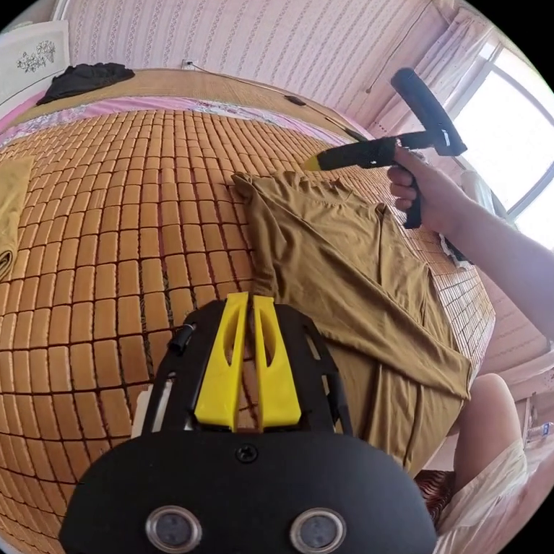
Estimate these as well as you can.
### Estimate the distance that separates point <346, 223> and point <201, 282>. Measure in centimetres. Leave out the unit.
27.6

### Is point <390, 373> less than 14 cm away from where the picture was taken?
no

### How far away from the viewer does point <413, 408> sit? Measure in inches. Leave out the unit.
8.1

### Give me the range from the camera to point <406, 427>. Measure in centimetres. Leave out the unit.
18.7

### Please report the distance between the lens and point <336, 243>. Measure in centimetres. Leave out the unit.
30.3

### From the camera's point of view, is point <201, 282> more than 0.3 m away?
no

